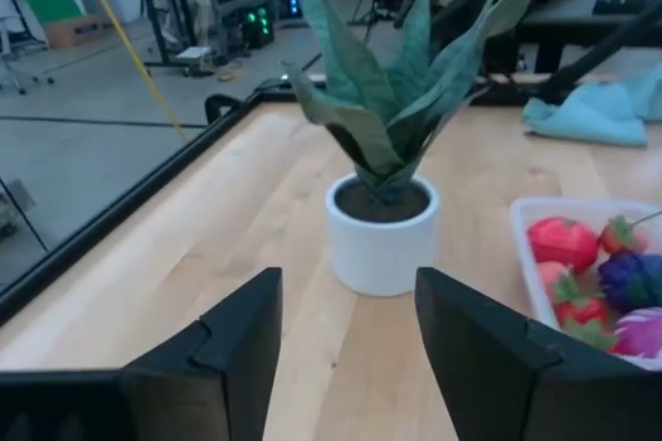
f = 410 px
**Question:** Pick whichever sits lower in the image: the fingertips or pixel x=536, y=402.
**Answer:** Pixel x=536, y=402.

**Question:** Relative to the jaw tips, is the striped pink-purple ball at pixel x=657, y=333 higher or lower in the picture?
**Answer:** Lower.

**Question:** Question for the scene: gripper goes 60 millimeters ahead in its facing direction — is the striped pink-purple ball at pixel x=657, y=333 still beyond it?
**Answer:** Yes.

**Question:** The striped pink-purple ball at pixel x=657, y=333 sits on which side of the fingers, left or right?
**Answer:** Right.

